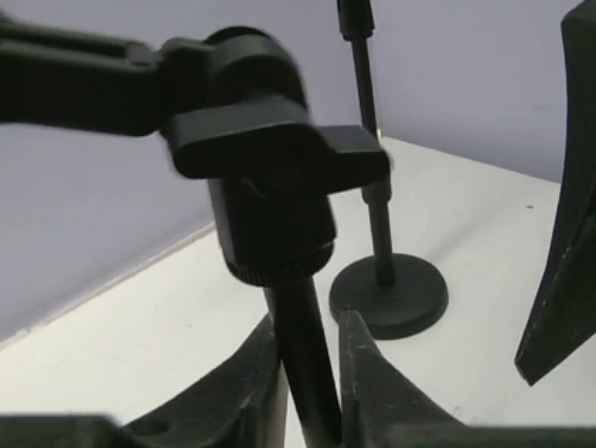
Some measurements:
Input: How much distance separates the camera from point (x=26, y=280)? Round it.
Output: Approx. 57cm
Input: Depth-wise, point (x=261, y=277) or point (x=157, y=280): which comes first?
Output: Point (x=261, y=277)
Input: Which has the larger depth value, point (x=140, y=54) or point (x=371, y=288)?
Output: Point (x=371, y=288)
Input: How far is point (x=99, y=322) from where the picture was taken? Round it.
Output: Approx. 56cm
